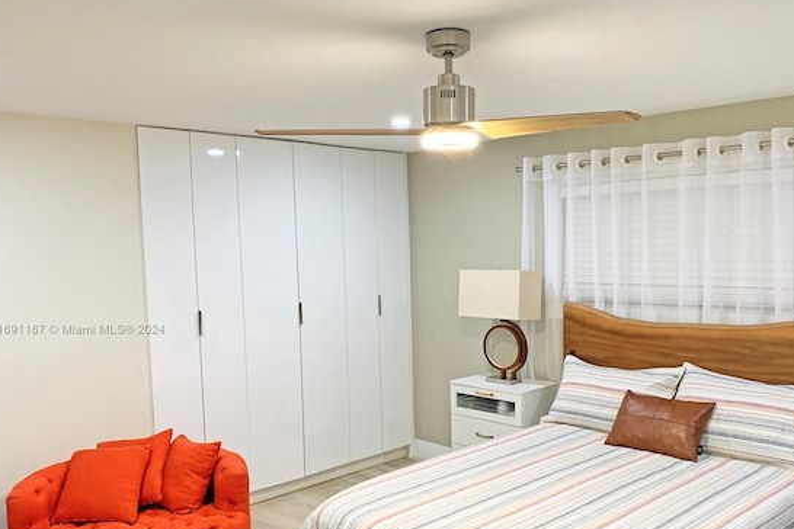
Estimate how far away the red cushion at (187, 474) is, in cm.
354.7
